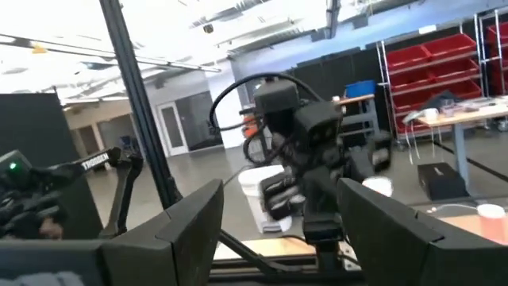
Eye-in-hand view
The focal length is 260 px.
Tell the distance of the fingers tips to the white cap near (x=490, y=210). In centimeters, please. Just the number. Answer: 39.4
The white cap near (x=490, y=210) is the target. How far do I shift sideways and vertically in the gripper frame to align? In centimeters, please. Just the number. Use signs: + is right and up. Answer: [30.8, -14.9]
